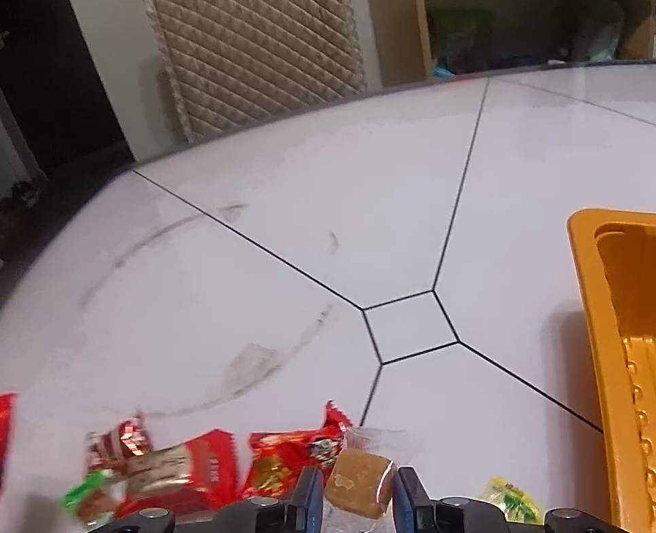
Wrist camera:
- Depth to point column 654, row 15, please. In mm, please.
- 923 millimeters.
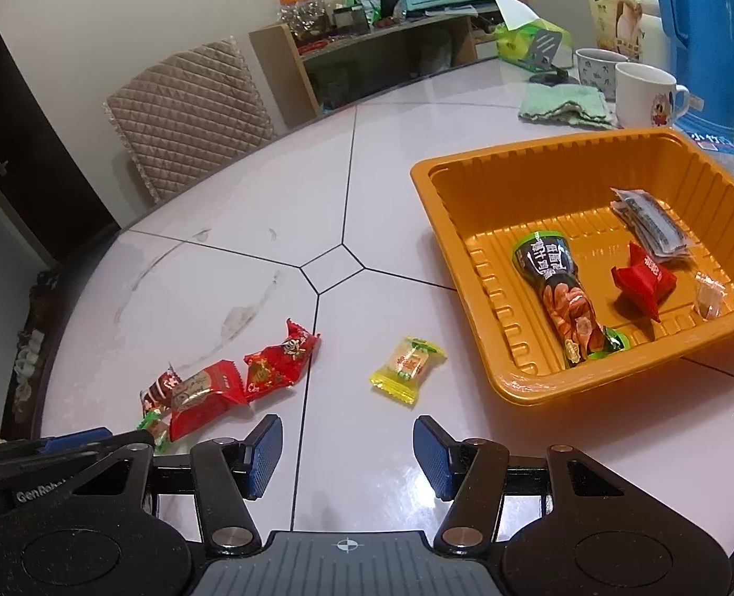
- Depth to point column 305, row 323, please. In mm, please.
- 306 millimeters.
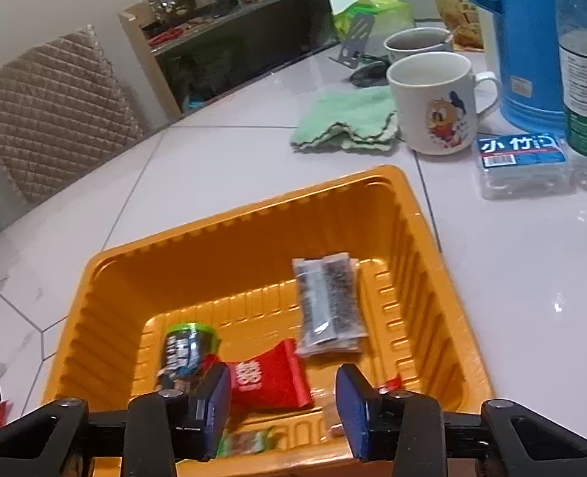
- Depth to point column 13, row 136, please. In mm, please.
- 1112 millimeters.
